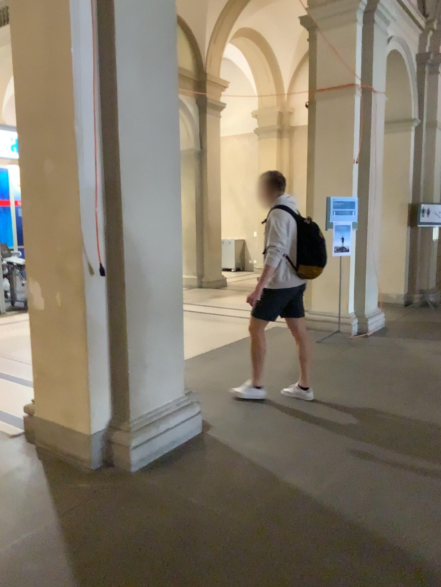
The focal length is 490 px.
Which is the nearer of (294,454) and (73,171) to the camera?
(73,171)

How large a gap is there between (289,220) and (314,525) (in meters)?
2.24

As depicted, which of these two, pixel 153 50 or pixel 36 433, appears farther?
pixel 36 433

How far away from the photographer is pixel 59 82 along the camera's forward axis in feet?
9.32

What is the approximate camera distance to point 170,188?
10.5 ft

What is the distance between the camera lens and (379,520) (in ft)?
8.07

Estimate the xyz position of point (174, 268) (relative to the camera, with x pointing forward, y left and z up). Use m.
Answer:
(3.31, 0.32, 0.16)

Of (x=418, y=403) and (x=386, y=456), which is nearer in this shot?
(x=386, y=456)

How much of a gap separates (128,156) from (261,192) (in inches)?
54.9

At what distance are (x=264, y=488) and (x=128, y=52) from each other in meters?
2.62

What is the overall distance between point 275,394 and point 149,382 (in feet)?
4.61

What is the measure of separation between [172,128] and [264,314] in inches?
63.2

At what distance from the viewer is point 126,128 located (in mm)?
2840

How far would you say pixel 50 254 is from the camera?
3002mm

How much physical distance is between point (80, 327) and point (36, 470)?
944 mm

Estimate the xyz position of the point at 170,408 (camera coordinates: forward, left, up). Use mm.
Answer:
(3361, 355, -804)

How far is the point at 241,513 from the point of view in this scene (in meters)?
2.54

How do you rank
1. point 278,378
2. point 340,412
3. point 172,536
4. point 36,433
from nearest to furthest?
point 172,536 → point 36,433 → point 340,412 → point 278,378

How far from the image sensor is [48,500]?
8.78ft

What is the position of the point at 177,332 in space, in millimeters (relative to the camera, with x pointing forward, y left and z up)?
(3395, 311, -284)

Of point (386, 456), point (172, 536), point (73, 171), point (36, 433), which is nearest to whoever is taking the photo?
point (172, 536)

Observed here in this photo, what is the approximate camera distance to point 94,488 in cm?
279

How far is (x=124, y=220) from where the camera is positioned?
114 inches
